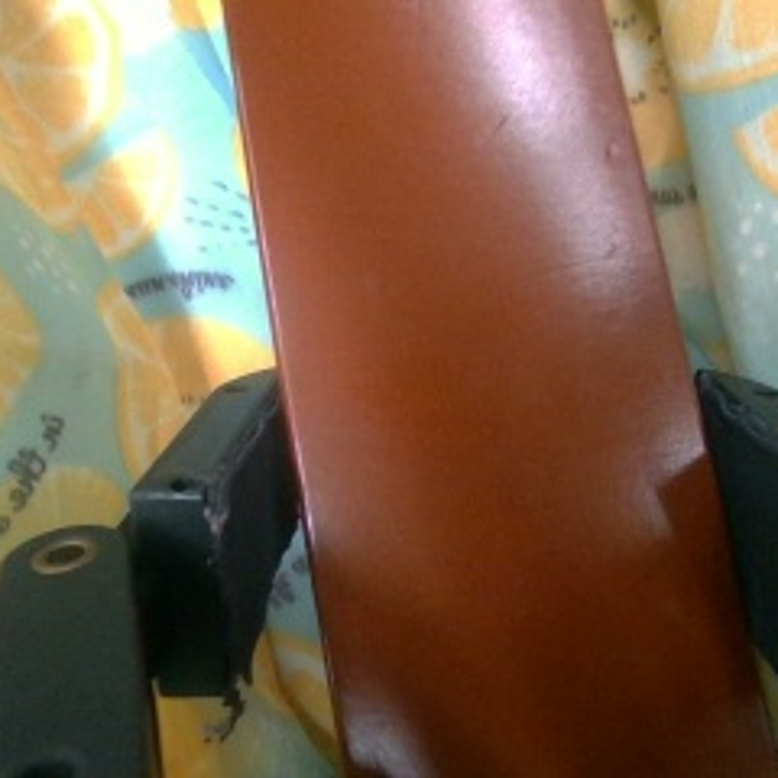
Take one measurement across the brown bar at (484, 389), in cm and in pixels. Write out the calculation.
Real size ~ 4.8 cm
Endpoints: (294, 423), (680, 356)
Size in pixels = sqrt((680 - 294)**2 + (423 - 356)**2) = 392 px
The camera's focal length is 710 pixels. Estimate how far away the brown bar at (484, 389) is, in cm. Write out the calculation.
Distance = focal length * real size / size in pixels = 710 * 4.8 / 392 = 8.7 cm
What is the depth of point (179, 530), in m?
0.069
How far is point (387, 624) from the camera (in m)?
0.085
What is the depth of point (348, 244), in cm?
9.0
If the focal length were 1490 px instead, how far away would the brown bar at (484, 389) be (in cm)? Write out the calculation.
Distance = focal length * real size / size in pixels = 1490 * 4.8 / 392 = 18.2 cm
